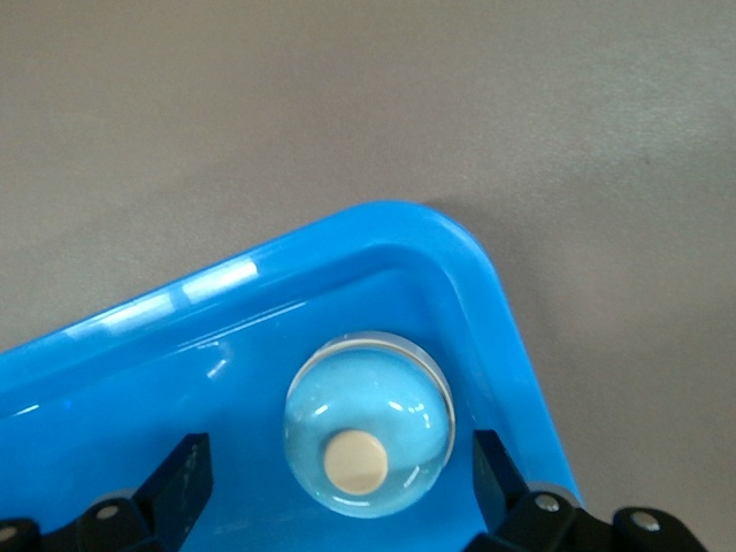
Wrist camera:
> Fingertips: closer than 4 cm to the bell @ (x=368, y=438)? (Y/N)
Y
